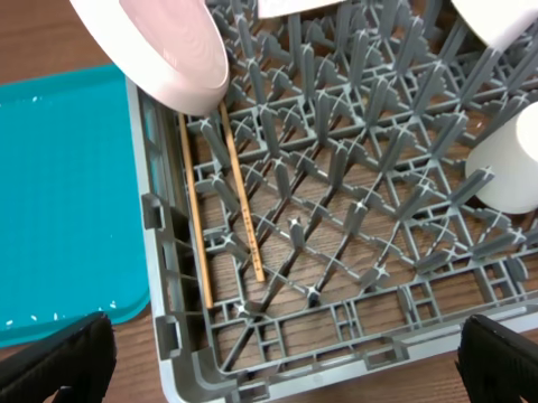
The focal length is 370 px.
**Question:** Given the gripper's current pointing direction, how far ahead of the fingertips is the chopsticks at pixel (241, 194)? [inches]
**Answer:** ~10.2 in

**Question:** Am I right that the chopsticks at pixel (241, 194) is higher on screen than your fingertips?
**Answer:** yes

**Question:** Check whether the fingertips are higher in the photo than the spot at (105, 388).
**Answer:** yes

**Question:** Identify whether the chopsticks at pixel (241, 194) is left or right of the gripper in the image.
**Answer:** left

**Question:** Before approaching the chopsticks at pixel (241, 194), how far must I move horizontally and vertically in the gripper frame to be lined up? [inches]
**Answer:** 1.8 in left, then 2.9 in down

